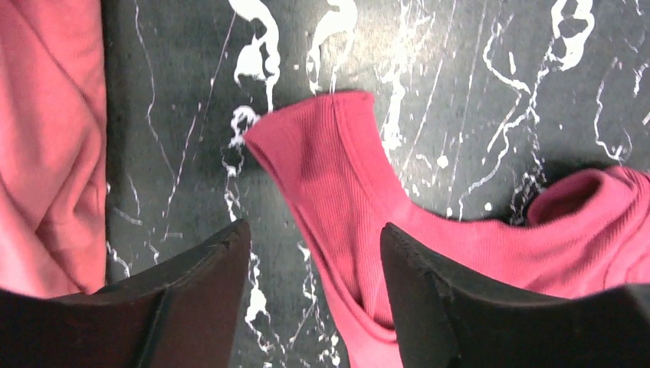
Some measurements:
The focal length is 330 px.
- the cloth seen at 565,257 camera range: 8.4 in
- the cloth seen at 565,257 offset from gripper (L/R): right 6.4 in
